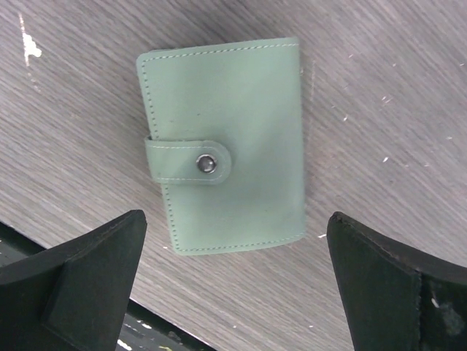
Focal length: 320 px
In the left-right direction, the card holder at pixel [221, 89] is displaced from the claw by 5 millimetres left.
Depth-wise, along the approach, the card holder lies in front of the fingers by 43 millimetres.
